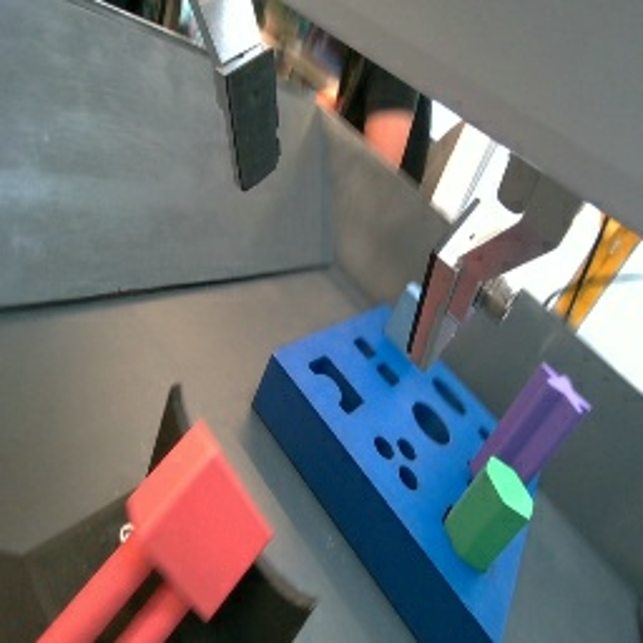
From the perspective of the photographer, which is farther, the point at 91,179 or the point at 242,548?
the point at 91,179

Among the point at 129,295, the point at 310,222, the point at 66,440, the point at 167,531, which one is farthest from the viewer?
the point at 310,222

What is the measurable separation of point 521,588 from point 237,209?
436 millimetres

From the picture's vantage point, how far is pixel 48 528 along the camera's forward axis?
22.2cm

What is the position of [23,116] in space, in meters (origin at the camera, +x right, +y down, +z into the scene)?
(-0.234, -0.124, 0.313)

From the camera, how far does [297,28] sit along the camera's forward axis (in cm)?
162.3

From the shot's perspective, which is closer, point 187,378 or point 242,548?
point 242,548

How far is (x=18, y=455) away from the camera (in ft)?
0.782

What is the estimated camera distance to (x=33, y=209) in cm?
31.3

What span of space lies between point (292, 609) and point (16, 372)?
0.746 ft

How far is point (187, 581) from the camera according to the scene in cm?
17.0

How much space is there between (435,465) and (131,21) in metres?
0.442

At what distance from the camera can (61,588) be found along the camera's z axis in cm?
20.1

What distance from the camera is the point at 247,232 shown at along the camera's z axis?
499 mm

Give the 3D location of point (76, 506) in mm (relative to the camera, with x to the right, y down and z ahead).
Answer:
(-144, 84, 236)

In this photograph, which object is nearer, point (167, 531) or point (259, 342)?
point (167, 531)

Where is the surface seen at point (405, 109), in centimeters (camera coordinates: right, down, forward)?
(21.6, -37.7, 92.4)

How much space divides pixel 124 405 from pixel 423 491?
0.788 feet

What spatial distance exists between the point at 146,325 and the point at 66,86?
171 mm

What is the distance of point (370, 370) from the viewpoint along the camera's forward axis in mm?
396

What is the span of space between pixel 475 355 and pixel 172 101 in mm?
454

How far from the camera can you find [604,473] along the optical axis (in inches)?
18.52

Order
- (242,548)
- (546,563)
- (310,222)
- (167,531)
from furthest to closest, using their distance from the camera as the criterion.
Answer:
(310,222) → (546,563) → (242,548) → (167,531)
